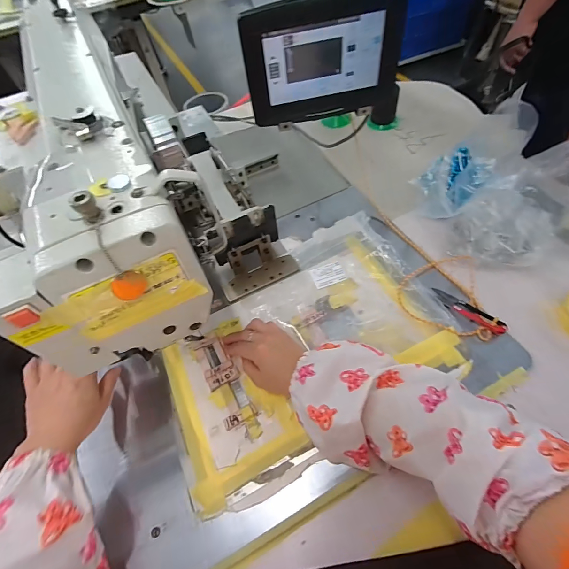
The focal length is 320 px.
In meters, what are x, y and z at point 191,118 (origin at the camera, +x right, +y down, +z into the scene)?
(-0.239, -0.427, 0.825)

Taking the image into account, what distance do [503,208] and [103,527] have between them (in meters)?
0.65

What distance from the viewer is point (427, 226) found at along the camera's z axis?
554mm

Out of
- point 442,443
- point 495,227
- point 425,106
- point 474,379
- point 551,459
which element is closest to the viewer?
point 551,459

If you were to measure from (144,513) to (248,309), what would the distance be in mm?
271

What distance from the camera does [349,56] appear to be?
424 millimetres

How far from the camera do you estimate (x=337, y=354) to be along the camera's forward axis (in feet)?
1.23

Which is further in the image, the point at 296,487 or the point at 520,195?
the point at 520,195

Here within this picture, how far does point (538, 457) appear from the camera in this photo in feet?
0.77

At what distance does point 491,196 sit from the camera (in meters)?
0.46

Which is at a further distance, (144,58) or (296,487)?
(144,58)

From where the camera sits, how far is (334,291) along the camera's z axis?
48.7 centimetres

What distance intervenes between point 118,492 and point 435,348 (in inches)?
16.67

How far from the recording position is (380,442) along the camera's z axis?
1.055 feet

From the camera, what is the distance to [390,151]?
647mm

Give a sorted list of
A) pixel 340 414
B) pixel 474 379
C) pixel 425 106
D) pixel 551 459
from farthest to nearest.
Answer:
pixel 425 106 > pixel 474 379 > pixel 340 414 > pixel 551 459

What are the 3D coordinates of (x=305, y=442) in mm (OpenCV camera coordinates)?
(25, 186, 380)

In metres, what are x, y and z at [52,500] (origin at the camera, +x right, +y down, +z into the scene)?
(-0.192, 0.179, 0.266)

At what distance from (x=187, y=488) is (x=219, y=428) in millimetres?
69

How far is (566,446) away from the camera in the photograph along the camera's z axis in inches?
9.29

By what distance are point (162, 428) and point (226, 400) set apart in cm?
8.4

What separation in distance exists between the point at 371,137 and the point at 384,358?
484 mm

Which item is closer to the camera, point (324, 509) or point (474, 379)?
point (324, 509)
